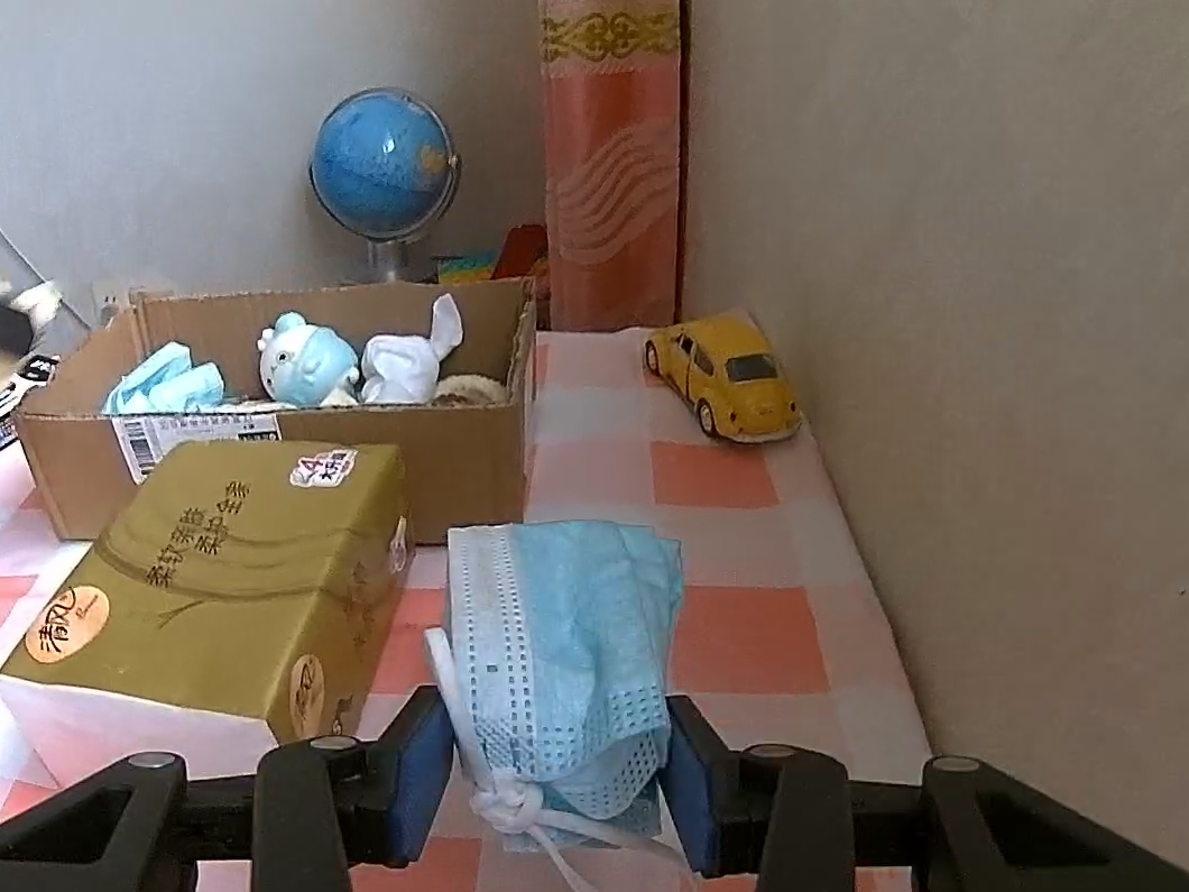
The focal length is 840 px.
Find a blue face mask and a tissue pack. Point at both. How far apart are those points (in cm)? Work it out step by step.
Blue face mask: pixel (572, 645), depth ≈ 13.7 cm
Tissue pack: pixel (226, 578), depth ≈ 23.1 cm
Difference in the image plane ≈ 9.9 cm
Depth difference = 23.1 - 13.7 = 9.4 cm
Distance = √(difference in the image plane² + depth difference²) = √(9.9² + 9.4²) = 13.7 cm
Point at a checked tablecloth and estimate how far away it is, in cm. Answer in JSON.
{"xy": [729, 533], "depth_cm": 34.5}
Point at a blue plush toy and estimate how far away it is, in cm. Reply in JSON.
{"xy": [302, 359], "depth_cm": 38.9}
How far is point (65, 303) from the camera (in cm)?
132.5
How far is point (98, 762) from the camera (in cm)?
21.2
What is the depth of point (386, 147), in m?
1.020
